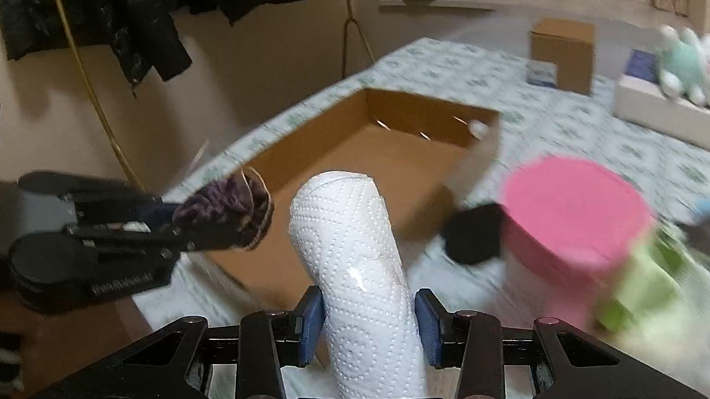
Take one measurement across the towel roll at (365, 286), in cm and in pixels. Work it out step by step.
Physical size ≈ 2.9 cm
Edge pixels: (323, 299), (405, 275)
Size in pixels = √((405 - 323)² + (299 - 275)²) = 85 px
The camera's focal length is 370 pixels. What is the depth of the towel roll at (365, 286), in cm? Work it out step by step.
Distance from the camera = focal length × physical size / size in pixels = 370 × 2.9 / 85 = 12.6 cm
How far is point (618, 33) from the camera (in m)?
0.840
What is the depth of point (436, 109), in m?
0.468
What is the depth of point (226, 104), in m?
1.446
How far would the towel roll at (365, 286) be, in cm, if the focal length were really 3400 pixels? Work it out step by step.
Distance from the camera = focal length × physical size / size in pixels = 3400 × 2.9 / 85 = 116.0 cm
